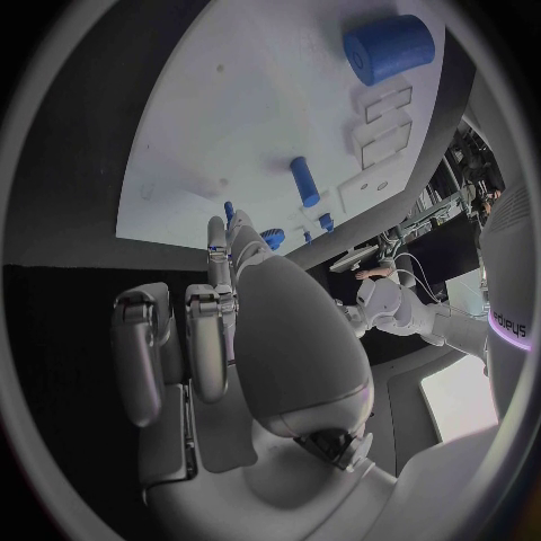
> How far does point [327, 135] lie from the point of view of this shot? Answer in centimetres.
11.9 cm.
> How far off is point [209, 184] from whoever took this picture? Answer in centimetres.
Approximately 12.8 cm.
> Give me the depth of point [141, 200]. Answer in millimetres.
Somewhere near 113 mm.
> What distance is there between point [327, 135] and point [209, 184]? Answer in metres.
~0.121 m
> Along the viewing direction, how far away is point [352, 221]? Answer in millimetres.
Point [352, 221] sits about 360 mm away.
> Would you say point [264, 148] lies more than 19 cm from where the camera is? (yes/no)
No
